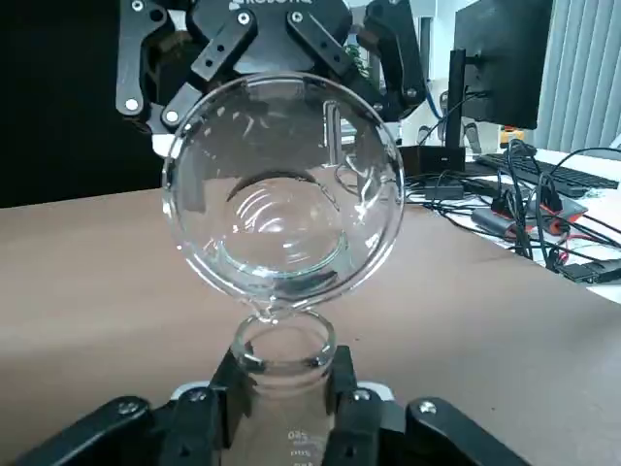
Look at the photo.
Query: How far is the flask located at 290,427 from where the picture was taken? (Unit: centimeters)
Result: 14.0
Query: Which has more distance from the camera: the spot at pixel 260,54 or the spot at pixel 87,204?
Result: spot at pixel 87,204
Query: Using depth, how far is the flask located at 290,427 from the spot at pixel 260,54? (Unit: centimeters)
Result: 17.6
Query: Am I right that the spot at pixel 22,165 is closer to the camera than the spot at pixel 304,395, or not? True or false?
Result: False
